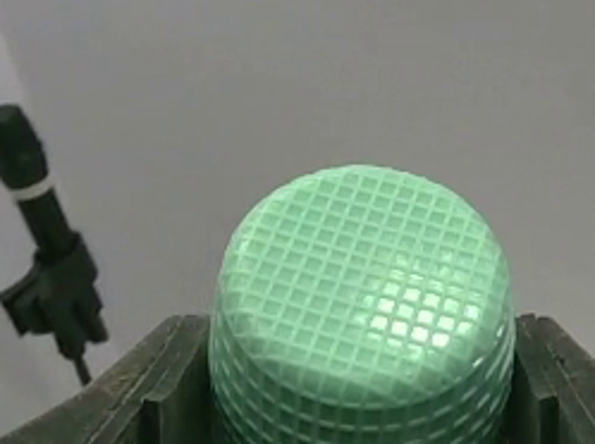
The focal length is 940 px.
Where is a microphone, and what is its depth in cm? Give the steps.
Position in the image: (362, 313)
Opposite edges: (216, 438), (503, 438)
Apparent size = 503 - 216 = 287 px
True size: about 3.7 cm
Distance from the camera = focal length * true size / apparent size = 940 * 3.7 / 287 = 12.1 cm
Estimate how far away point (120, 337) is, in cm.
107.4
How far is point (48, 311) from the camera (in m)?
0.77
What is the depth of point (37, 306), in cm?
77.0
